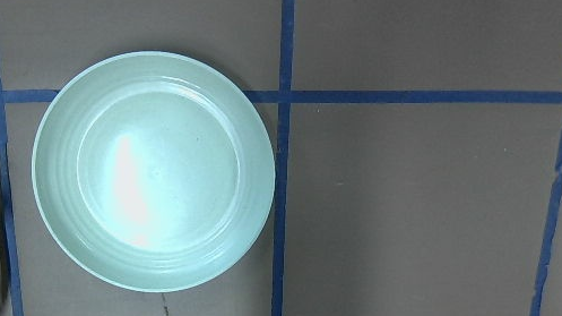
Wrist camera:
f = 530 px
The camera sees the plate at a depth of 448 millimeters.
For the plate, the width is 197 millimeters.
